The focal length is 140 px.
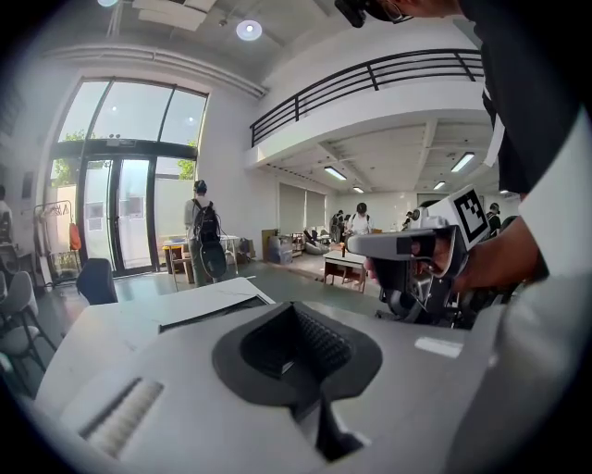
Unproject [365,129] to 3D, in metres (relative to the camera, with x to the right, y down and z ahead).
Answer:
(1.080, -1.569, 1.632)

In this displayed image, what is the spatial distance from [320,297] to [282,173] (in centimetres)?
366.3

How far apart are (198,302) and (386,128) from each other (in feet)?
9.390

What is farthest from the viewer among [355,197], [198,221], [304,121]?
[355,197]

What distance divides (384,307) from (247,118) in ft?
16.377

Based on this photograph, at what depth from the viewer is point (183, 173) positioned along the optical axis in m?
2.452

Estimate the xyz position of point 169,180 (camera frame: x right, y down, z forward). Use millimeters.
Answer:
(-2560, -1160, 2258)

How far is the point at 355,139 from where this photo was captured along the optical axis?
7.243 feet

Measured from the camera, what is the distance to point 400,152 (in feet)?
7.635

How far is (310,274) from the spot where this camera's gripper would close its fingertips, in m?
2.828

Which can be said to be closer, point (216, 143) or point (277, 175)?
point (216, 143)

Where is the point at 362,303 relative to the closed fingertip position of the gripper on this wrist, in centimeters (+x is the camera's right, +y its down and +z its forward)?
(90.8, 83.8, 151.8)

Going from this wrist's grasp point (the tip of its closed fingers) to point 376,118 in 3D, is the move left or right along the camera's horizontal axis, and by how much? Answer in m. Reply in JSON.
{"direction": "right", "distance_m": 1.085}

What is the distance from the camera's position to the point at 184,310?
1.194 ft

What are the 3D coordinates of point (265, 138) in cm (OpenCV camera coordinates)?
(-67.0, -238.1, 300.0)

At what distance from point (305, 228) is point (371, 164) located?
3.050m

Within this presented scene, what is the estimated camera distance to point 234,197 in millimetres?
3169

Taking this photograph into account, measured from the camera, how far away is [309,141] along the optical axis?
6.946 ft

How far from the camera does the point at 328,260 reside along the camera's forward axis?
202.5 cm

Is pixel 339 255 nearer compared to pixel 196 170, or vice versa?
pixel 339 255

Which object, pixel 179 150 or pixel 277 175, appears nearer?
pixel 179 150

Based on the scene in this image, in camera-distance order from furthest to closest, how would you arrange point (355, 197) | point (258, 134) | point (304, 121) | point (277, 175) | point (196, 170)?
point (355, 197) > point (277, 175) > point (258, 134) > point (196, 170) > point (304, 121)

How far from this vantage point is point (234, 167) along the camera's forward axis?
307.4 centimetres

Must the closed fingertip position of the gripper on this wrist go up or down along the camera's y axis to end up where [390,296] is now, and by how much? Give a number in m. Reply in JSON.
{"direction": "down", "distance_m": 0.379}

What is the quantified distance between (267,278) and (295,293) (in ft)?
2.281

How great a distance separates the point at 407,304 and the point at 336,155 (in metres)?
2.975

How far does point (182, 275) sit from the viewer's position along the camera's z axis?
225.6cm
